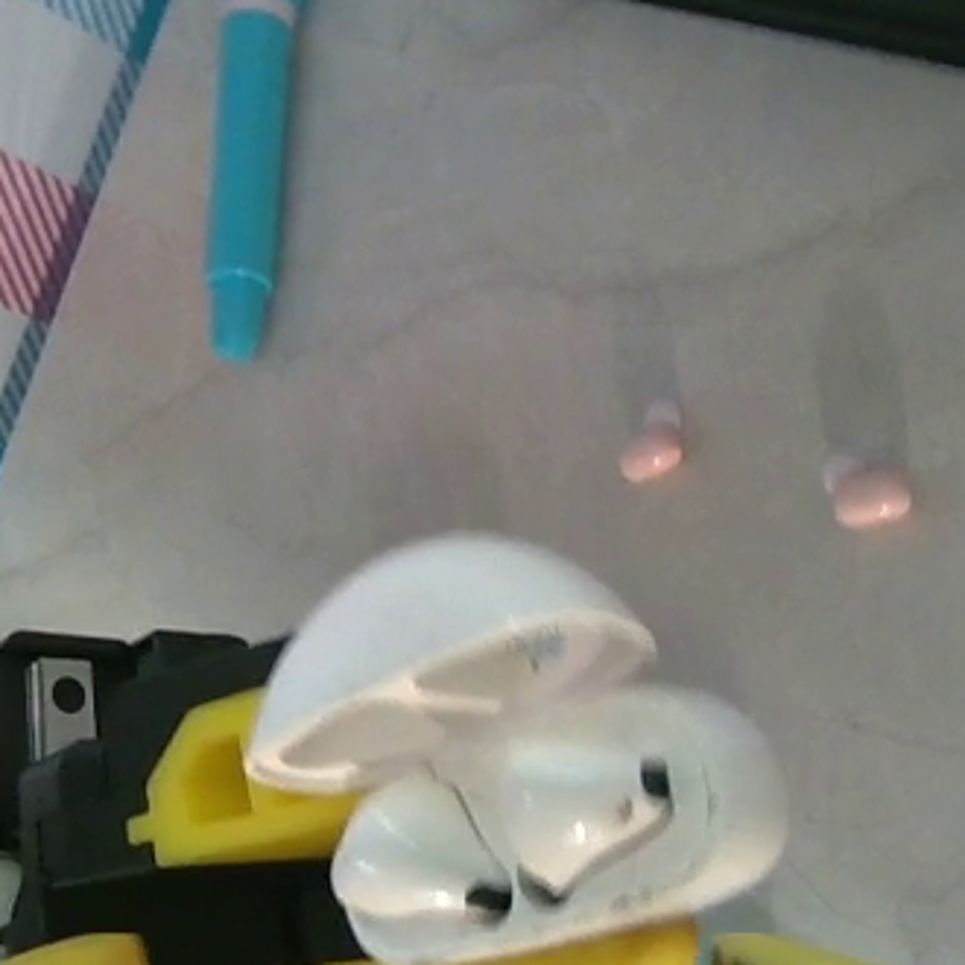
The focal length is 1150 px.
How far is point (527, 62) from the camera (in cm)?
45.9
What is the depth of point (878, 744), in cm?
31.8
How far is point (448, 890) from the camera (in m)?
0.116
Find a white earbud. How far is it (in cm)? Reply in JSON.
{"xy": [413, 858], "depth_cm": 11.7}
